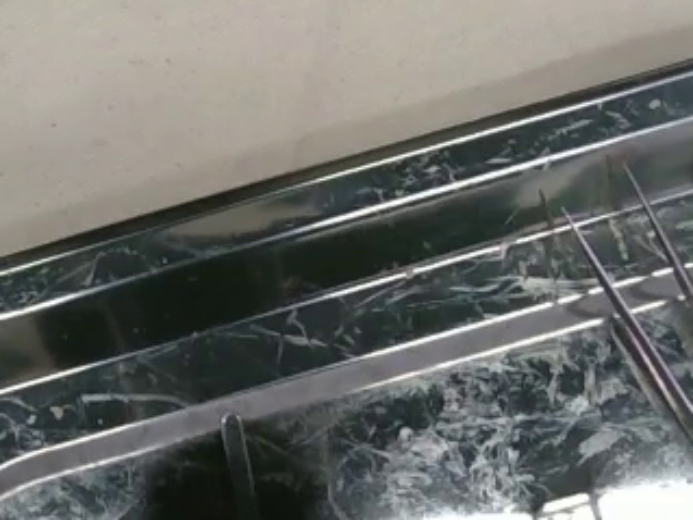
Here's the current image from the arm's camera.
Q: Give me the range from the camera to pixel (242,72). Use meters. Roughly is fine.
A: 0.15 meters
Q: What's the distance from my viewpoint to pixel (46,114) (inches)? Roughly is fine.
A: 6 inches
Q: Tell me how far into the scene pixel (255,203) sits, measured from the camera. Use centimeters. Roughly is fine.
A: 14 centimeters
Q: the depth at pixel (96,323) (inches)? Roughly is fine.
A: 6 inches
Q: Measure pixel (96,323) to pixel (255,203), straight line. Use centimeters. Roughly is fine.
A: 3 centimeters
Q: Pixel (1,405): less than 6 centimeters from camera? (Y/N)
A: N
